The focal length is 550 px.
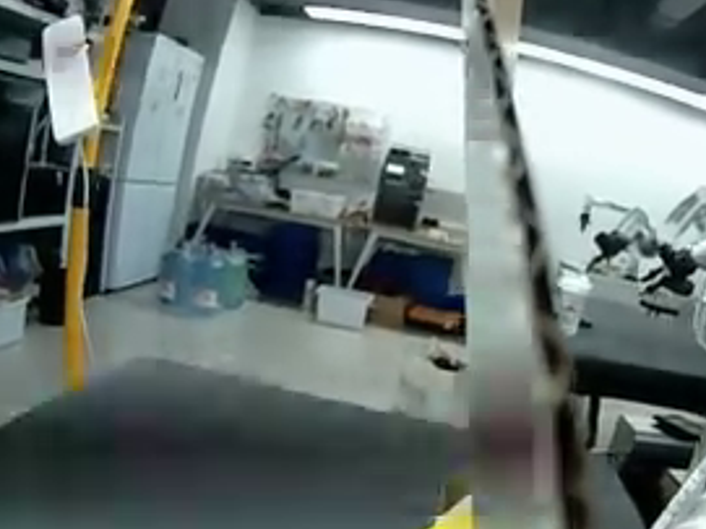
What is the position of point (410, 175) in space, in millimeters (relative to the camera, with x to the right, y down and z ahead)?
(448, -720, 4422)

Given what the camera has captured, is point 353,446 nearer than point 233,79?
Yes

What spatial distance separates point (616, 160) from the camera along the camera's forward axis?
455.6 centimetres

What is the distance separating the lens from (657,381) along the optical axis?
1167mm

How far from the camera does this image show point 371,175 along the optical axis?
16.187ft

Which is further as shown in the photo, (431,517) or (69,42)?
(69,42)

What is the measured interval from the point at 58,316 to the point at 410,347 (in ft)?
7.833

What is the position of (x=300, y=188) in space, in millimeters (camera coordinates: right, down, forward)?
(-478, -670, 4890)

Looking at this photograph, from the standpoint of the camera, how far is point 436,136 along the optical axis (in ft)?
15.841

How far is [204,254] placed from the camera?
3.803 m

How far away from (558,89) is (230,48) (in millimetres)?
3012

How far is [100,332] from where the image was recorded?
10.034 ft

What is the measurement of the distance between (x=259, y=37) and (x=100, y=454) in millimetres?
5260

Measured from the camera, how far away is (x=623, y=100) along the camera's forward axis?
4529mm

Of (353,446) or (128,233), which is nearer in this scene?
(353,446)

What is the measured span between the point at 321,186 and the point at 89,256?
7.122 feet

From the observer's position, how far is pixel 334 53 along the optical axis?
498.2 centimetres

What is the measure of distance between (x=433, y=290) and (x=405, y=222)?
0.605 metres

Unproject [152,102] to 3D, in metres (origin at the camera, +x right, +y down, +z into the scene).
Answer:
(-1.559, -1.208, 3.858)

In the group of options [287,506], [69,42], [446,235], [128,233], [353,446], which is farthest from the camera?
[446,235]

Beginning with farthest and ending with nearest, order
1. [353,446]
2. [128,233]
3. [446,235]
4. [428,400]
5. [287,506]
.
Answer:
1. [446,235]
2. [128,233]
3. [428,400]
4. [353,446]
5. [287,506]

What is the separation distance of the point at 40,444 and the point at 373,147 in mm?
4647

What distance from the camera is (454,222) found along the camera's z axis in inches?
189.40
